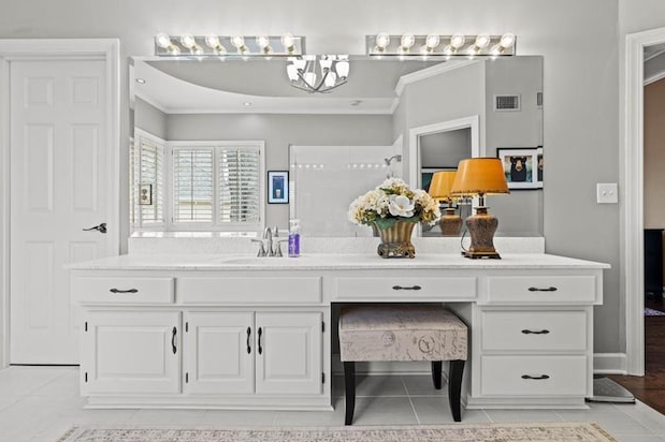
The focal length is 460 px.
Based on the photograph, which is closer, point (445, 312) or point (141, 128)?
point (445, 312)

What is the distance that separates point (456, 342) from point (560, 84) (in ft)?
5.87

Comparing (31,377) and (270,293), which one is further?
(31,377)

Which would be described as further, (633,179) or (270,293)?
(633,179)

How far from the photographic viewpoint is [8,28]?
2.94 meters

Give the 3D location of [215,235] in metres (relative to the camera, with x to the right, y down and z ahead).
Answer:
(-0.73, 0.09, 2.90)

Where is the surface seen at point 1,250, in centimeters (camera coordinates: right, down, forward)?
(-213, 19, 298)

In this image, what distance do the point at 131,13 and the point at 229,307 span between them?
200 cm

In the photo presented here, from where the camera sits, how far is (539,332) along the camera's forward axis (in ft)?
7.49

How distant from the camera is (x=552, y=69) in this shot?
2873 mm

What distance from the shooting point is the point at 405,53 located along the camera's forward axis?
2.86 meters

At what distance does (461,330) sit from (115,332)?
1.69m

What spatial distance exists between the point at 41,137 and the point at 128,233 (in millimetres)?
851

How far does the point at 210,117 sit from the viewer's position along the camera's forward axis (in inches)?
112

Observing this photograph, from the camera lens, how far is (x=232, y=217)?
2.90 metres

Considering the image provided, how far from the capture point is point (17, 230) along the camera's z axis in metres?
3.02

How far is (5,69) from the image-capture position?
2991 mm

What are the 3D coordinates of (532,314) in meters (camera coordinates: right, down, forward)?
(0.99, 0.46, 2.29)

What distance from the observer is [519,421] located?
221cm

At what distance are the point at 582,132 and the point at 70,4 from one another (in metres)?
3.32

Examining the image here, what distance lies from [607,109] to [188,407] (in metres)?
2.97
